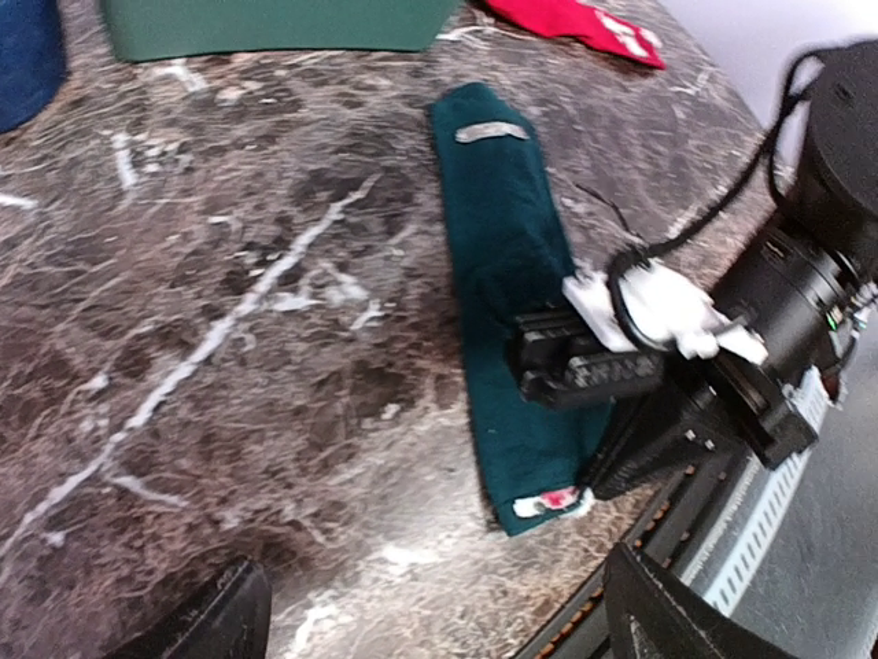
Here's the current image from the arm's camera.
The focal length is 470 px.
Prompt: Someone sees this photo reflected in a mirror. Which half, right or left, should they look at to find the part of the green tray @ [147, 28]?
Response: right

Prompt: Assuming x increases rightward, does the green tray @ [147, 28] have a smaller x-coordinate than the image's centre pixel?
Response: yes

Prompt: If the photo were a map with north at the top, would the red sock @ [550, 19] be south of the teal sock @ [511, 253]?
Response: no

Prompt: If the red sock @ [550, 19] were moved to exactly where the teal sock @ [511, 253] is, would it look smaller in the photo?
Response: no

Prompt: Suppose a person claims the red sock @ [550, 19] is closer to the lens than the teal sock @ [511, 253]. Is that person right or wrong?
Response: wrong

